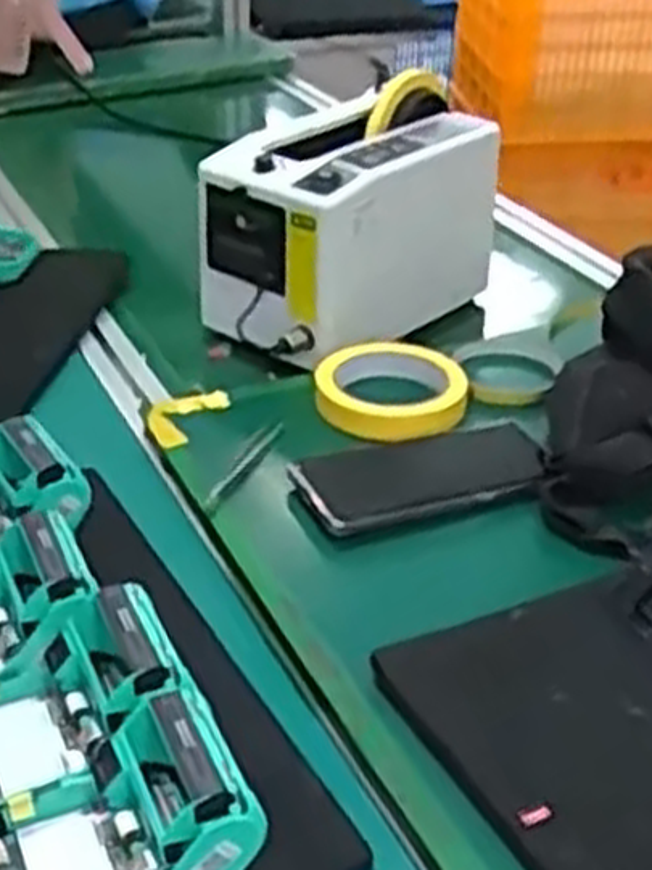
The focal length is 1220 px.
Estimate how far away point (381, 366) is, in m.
0.807
